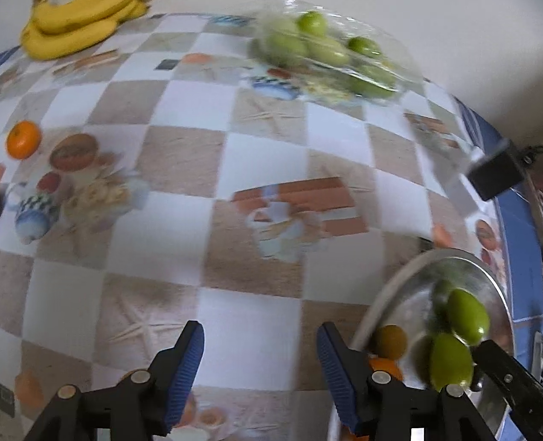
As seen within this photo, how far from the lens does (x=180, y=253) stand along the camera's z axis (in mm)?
161

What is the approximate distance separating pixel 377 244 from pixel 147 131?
0.207 m

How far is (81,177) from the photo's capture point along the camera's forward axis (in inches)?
6.50

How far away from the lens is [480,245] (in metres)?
0.235

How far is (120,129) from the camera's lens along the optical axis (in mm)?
187

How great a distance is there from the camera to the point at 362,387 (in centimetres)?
6.7

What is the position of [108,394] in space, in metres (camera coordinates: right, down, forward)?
(-0.052, 0.054, 0.058)

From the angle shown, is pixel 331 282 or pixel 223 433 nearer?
pixel 223 433

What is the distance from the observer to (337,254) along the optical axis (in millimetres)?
185

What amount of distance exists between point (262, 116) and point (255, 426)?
0.239 m

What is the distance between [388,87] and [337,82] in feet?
0.190

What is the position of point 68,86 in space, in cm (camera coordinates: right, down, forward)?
(-21.8, -16.1, 19.7)

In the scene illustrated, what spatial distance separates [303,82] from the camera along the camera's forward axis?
0.834ft

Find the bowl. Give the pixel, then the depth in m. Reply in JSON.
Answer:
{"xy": [421, 300], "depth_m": 0.186}

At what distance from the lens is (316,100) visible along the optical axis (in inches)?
9.66

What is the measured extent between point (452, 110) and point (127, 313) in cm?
50.7
